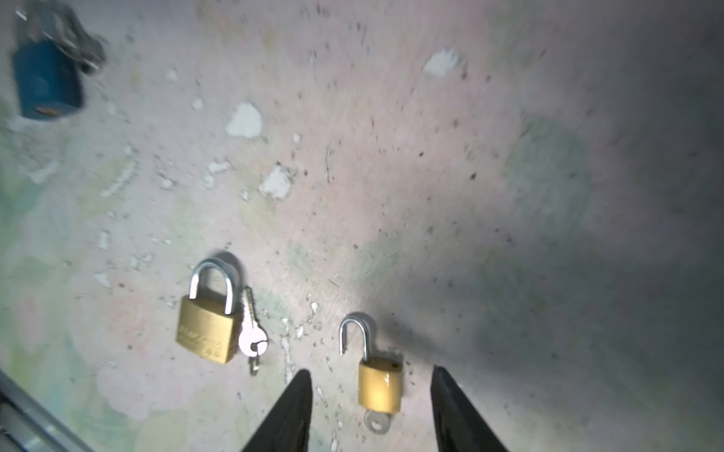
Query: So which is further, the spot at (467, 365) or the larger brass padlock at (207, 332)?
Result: the larger brass padlock at (207, 332)
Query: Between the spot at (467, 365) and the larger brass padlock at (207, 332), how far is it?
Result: 13.7 cm
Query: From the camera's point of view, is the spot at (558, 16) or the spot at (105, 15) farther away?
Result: the spot at (105, 15)
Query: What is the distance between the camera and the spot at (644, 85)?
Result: 9.5 cm
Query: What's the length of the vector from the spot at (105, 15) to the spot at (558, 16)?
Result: 23.7 cm
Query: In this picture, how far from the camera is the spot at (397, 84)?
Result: 11.5 cm
